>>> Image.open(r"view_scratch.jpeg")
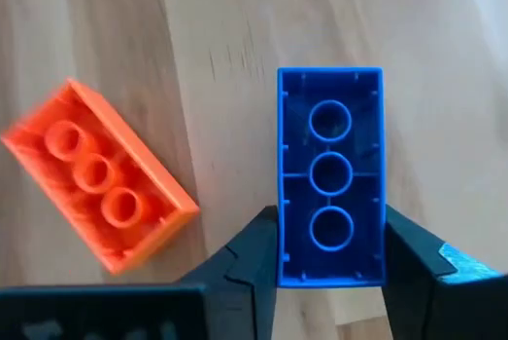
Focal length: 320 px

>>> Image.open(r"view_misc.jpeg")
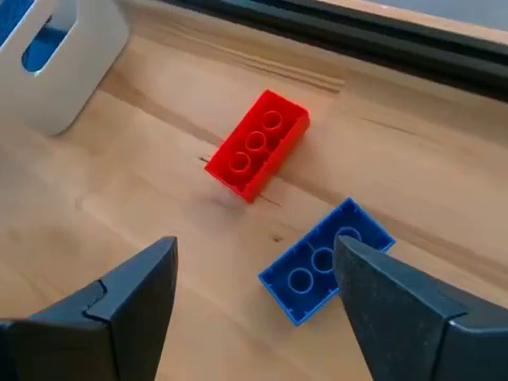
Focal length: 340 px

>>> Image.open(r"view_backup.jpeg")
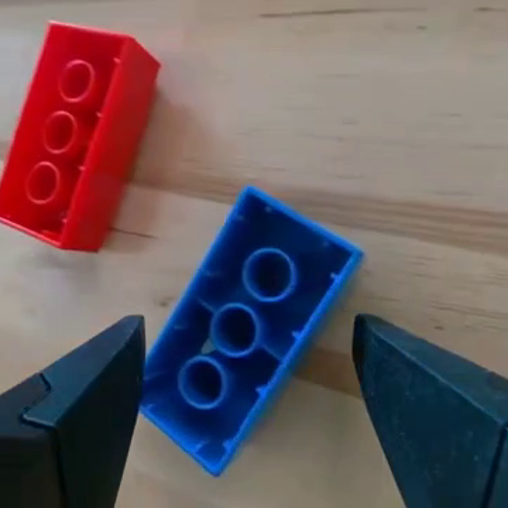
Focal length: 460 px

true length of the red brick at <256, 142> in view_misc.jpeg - 6 cm
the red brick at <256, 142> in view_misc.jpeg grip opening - 4 cm
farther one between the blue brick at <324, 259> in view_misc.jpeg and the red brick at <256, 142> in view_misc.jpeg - The red brick
